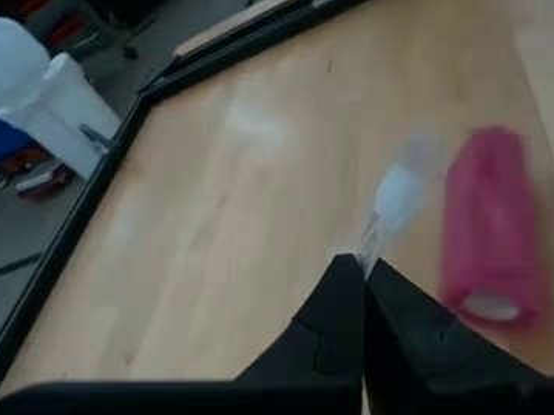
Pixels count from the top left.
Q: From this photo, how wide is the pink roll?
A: 4.3 cm
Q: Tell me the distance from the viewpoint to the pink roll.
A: 22.7 cm
